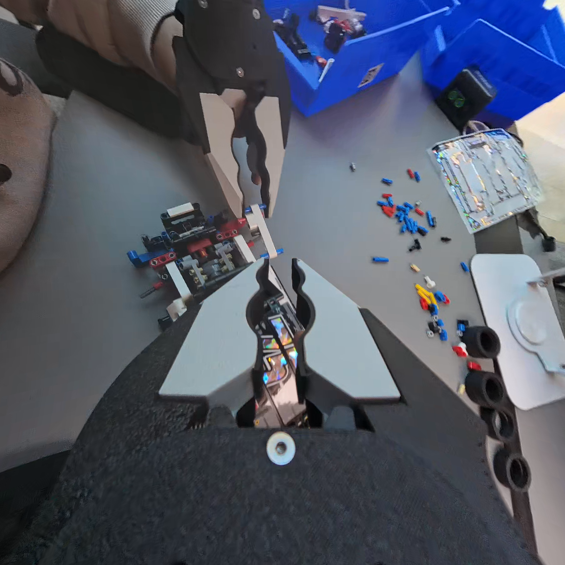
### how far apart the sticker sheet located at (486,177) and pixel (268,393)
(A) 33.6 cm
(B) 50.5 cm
(B)

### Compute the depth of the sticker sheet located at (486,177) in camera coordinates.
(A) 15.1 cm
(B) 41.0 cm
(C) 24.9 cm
(B)

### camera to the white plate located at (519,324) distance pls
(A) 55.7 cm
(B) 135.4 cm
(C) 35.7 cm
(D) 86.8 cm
(C)

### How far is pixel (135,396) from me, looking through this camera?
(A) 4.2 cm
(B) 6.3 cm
(B)

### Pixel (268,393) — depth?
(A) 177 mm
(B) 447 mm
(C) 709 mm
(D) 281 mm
(A)

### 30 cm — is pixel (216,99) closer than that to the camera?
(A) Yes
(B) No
(A)

